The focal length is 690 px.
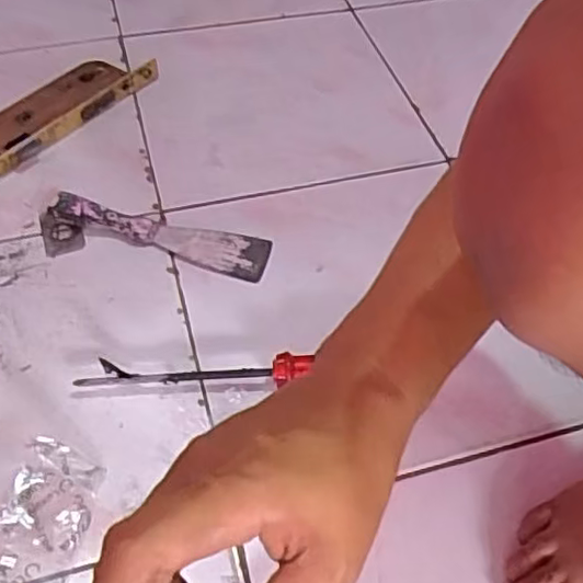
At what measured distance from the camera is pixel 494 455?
520mm

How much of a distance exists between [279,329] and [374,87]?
1.162 feet

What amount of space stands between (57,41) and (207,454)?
71.4cm

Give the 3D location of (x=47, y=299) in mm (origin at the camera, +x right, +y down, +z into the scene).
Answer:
(-209, 7, 587)

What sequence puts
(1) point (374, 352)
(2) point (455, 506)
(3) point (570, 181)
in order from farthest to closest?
(2) point (455, 506) → (1) point (374, 352) → (3) point (570, 181)

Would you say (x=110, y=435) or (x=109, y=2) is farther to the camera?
(x=109, y=2)

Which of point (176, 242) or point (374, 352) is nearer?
point (374, 352)

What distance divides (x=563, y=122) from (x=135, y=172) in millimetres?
565

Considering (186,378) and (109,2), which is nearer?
(186,378)

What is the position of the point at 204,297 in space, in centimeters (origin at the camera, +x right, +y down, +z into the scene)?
(-7.5, 0.5, 59.1)

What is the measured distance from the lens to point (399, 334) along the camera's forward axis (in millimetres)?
299

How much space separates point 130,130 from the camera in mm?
711

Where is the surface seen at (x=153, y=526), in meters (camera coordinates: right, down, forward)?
(-0.043, 0.073, 0.220)

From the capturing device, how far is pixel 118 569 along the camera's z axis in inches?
8.48

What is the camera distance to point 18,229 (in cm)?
62.9

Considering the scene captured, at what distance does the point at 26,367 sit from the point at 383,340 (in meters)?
0.353

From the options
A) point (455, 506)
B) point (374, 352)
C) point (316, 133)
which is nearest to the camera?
point (374, 352)

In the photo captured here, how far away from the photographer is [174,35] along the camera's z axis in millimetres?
834

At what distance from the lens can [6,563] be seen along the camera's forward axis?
1.451 feet

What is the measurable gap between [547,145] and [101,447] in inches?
16.53

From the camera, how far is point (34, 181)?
2.168ft

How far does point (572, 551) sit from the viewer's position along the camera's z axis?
45.2cm

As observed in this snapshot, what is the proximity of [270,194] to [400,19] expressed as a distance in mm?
370
